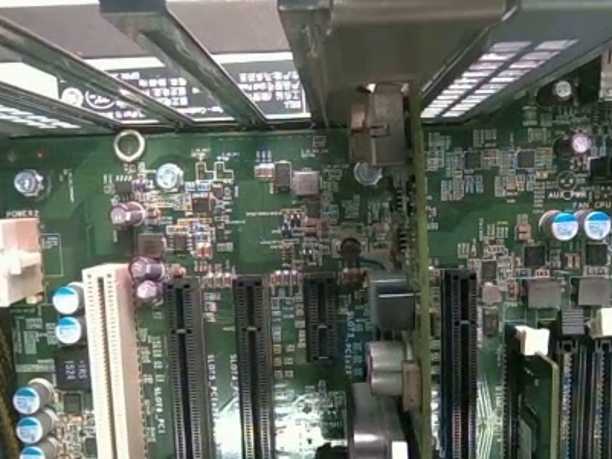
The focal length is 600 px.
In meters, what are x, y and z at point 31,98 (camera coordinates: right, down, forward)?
(-0.056, -0.027, 0.128)

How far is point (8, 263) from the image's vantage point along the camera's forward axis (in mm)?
164

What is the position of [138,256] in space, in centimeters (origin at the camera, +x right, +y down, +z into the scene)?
(-4.8, 0.8, 17.6)

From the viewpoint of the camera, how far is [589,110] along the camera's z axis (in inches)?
6.79

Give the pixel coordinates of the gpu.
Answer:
[380,420]

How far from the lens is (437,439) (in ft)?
0.58

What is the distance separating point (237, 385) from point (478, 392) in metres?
0.07

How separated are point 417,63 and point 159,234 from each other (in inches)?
4.25

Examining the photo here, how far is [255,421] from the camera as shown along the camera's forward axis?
182 mm

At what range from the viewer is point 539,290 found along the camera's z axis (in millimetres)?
172

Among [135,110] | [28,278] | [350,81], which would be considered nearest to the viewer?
[350,81]

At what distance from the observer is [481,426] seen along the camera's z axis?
0.18m

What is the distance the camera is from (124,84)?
0.398 feet

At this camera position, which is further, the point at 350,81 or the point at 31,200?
the point at 31,200

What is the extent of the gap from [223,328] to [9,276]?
0.196 ft

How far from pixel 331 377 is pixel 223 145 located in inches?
3.01

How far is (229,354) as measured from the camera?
18.2 cm

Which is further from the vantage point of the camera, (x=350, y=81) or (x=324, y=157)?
(x=324, y=157)
